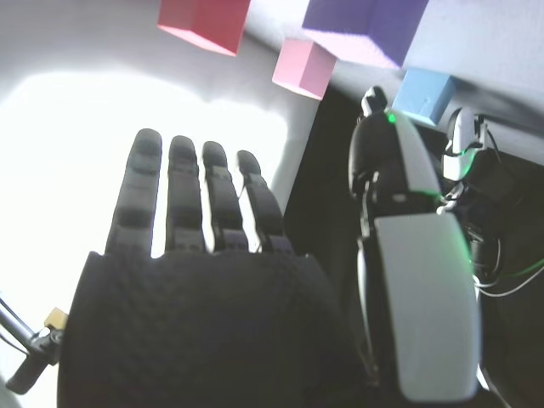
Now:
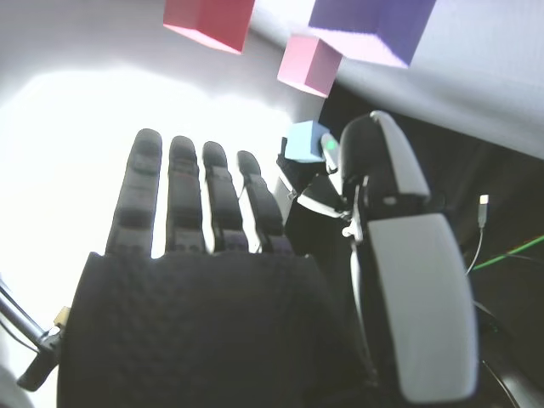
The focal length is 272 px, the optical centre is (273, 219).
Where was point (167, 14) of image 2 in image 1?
[162, 15]
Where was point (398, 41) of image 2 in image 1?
[390, 42]
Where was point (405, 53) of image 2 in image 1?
[397, 55]
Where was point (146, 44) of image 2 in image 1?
[141, 45]
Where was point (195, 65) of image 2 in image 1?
[190, 67]
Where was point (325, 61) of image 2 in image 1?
[320, 64]
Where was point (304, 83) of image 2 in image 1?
[299, 86]
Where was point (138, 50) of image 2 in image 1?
[133, 51]
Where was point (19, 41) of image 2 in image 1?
[12, 40]
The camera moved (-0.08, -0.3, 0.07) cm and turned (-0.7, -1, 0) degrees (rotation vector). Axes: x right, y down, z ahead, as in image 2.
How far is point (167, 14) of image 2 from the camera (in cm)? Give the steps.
Match in image 1: (162, 15)
Lens distortion: too large to triangulate
Depth by eye ≈ 26.1 cm
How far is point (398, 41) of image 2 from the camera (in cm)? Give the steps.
Match in image 1: (390, 42)
Lens distortion: too large to triangulate
Depth by eye ≈ 15.0 cm
